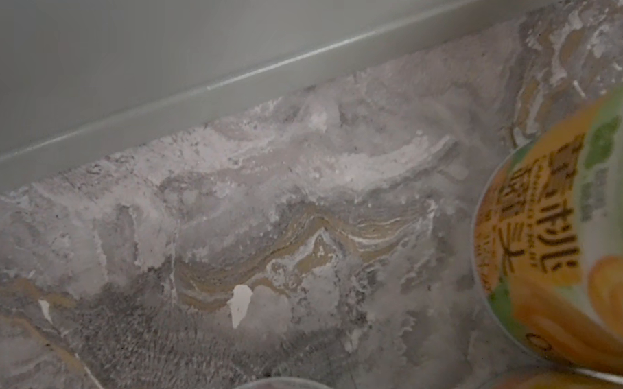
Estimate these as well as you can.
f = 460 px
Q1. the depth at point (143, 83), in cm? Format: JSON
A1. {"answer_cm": 12.5}

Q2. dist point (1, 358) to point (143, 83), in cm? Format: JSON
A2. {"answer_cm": 9.3}

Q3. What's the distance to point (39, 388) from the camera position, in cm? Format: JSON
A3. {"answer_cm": 13.5}

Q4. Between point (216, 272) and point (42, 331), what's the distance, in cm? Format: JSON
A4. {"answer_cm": 5.8}

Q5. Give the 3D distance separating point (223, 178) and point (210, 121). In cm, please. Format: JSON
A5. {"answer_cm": 1.9}

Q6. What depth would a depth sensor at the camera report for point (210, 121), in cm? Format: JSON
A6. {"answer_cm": 15.7}

